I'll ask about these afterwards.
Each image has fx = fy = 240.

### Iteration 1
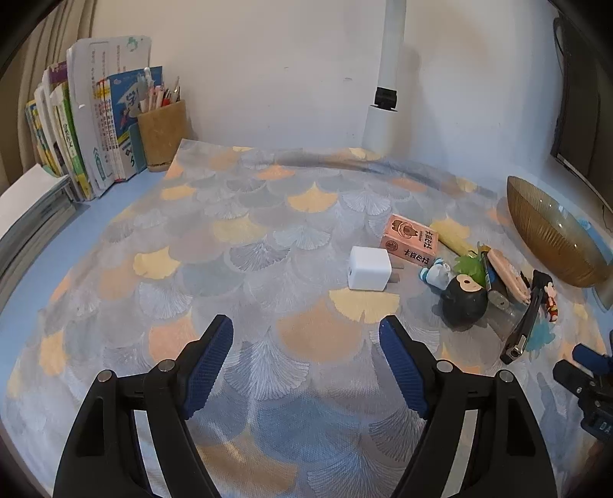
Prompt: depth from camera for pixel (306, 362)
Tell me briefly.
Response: Pixel (306, 362) sits 13.7cm from the camera.

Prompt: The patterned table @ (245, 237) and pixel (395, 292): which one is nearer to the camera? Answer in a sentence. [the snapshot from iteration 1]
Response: Of the patterned table @ (245, 237) and pixel (395, 292), the one in front from the camera's view is pixel (395, 292).


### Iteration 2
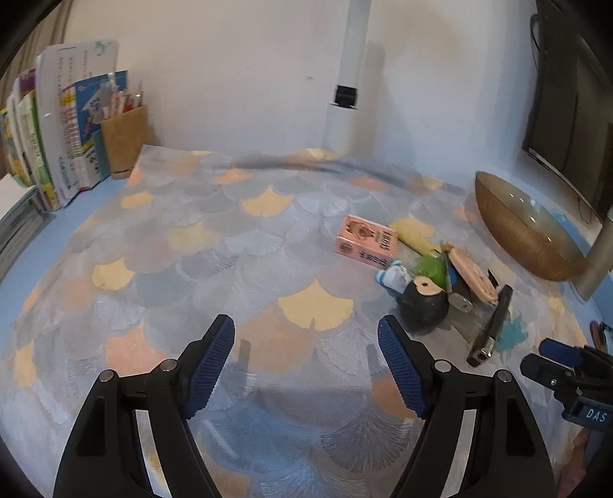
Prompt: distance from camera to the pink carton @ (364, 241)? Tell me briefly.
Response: From the lens, the pink carton @ (364, 241) is about 20.6cm away.

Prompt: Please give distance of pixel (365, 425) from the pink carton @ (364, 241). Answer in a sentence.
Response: Pixel (365, 425) and the pink carton @ (364, 241) sit about 15.0cm from each other.

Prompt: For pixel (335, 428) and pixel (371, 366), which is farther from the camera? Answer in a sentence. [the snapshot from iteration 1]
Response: Depth comparison of pixel (335, 428) and pixel (371, 366): the farther is pixel (371, 366).

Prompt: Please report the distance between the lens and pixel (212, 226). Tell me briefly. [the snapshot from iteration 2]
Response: The estimated depth of pixel (212, 226) from the camera is 23.0cm.


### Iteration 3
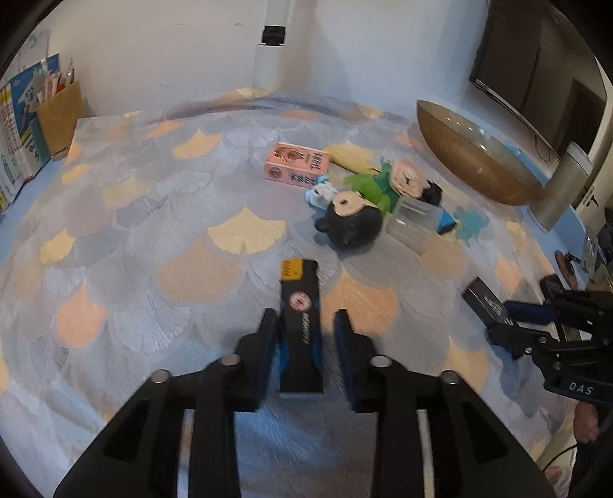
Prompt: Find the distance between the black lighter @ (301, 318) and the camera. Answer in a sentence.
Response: The z-distance from the camera to the black lighter @ (301, 318) is 12.0cm.

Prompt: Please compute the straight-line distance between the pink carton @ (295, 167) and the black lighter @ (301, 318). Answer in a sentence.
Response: The distance from the pink carton @ (295, 167) to the black lighter @ (301, 318) is 13.0cm.

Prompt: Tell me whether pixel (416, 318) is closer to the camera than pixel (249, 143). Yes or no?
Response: Yes.

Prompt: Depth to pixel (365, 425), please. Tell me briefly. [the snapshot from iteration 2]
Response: In camera coordinates, pixel (365, 425) has a depth of 10.9cm.

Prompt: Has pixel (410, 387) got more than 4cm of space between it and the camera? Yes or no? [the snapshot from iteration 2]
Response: Yes.

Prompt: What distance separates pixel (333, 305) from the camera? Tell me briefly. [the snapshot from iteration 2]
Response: The estimated depth of pixel (333, 305) from the camera is 17.4cm.

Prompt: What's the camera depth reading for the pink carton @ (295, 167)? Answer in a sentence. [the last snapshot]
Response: Along the camera's viewing axis, the pink carton @ (295, 167) is 19.1cm out.

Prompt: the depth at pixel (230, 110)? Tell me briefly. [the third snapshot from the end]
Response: Pixel (230, 110) has a depth from the camera of 36.7cm.

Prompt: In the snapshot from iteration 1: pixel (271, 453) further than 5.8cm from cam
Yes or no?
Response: Yes.

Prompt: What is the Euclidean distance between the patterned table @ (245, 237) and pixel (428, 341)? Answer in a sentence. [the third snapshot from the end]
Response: The real-world distance between the patterned table @ (245, 237) and pixel (428, 341) is approximately 18.4cm.

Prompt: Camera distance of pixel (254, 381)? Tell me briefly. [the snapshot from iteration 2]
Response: The camera is separated from pixel (254, 381) by 12.5cm.

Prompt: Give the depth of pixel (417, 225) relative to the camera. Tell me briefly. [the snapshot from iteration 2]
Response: Measured from the camera, pixel (417, 225) is 27.8cm away.

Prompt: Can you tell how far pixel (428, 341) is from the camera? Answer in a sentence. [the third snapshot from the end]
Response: Seen from the camera, pixel (428, 341) lies at a depth of 14.8cm.

